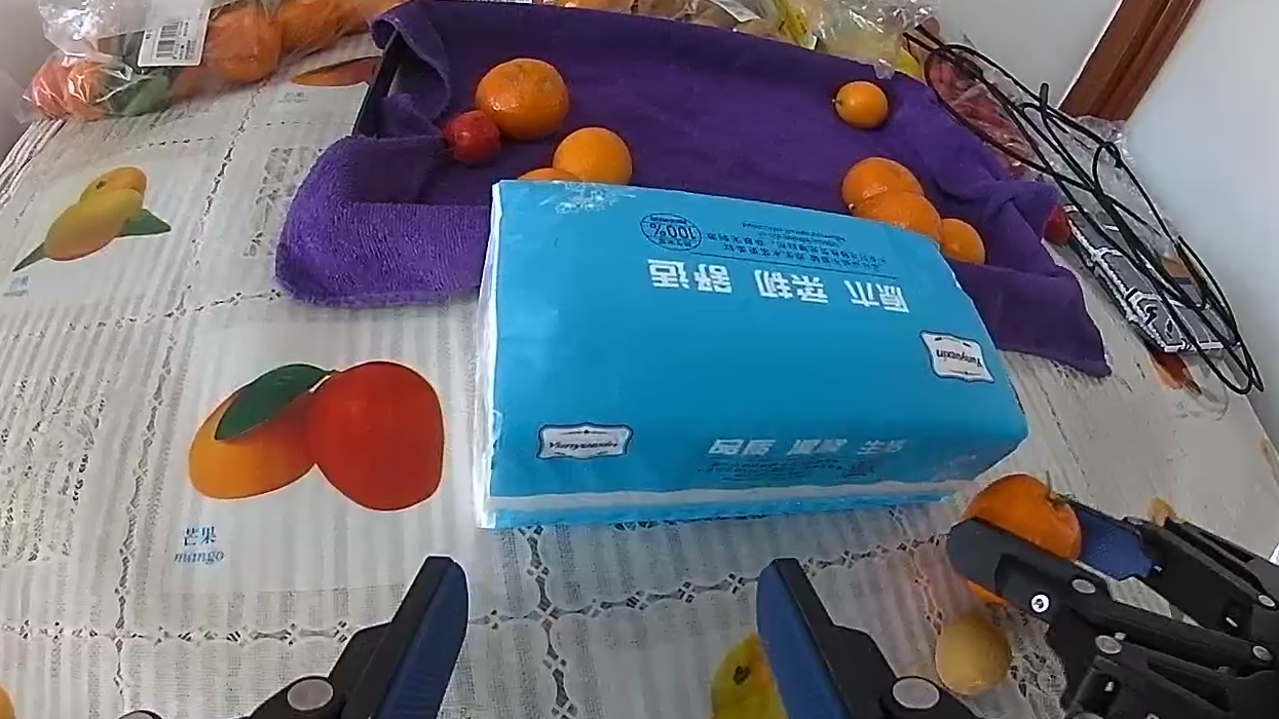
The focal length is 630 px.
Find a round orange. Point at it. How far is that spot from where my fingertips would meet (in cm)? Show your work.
Where the fingertips would meet: pixel (609, 574), depth ≈ 13.1 cm
Round orange: pixel (591, 153), depth ≈ 23.1 cm
Forward = object depth − fingertip depth = 23.1 − 13.1 = 10.0 cm
Right of the fingertips ≈ -0.7 cm
Down from the fingertips ≈ -13.4 cm
Total distance = √(forward² + right² + down²) = √(10.0² + (-0.7)² + (-13.4)²) = 16.7 cm
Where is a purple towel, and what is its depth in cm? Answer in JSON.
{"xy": [716, 111], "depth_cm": 32.7}
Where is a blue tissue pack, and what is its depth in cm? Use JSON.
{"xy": [682, 352], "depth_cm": 14.2}
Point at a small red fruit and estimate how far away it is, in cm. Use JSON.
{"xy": [471, 135], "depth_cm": 24.1}
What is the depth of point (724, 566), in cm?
17.8
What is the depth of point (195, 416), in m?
0.171
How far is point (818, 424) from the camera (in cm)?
14.3
